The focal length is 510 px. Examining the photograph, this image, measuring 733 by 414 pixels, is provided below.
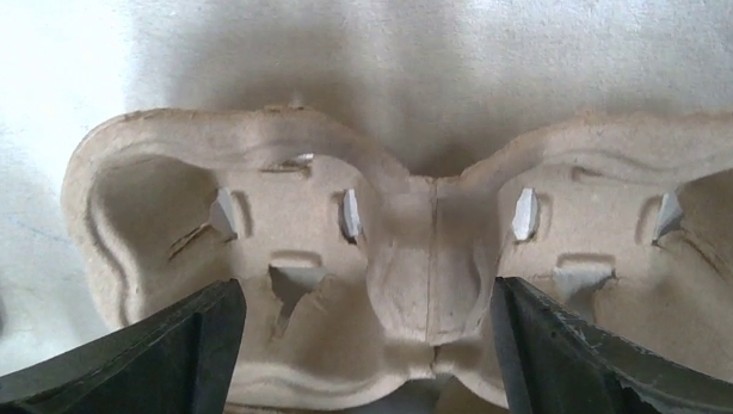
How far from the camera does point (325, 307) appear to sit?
0.193 m

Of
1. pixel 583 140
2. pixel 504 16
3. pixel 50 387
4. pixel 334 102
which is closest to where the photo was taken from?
pixel 50 387

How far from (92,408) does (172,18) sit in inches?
4.90

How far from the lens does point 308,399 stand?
17.5cm

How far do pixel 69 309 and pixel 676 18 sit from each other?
10.35 inches

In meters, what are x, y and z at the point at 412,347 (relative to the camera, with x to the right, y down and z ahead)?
(0.015, 0.045, 0.164)

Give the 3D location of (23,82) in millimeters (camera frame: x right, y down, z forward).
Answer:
(-118, -43, 181)

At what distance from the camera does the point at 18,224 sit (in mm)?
216

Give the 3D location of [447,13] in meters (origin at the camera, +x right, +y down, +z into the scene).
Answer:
(0.024, -0.057, 0.149)

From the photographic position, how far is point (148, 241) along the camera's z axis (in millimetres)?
165

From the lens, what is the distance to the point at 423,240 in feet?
0.457

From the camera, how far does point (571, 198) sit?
0.173 metres

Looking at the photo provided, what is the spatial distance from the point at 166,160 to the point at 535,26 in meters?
0.117

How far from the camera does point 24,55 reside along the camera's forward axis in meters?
0.176

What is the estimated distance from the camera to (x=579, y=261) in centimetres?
18.6

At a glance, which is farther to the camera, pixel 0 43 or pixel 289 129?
pixel 0 43

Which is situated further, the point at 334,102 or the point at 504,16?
the point at 334,102

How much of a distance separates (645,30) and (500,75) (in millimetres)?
43

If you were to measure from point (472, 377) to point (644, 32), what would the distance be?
0.118 meters

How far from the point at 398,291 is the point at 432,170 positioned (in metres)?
0.050

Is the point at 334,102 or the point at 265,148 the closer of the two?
the point at 265,148

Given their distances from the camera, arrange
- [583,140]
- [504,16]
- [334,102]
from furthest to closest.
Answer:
[334,102] > [504,16] > [583,140]

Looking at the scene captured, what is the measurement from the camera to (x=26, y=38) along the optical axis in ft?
0.566
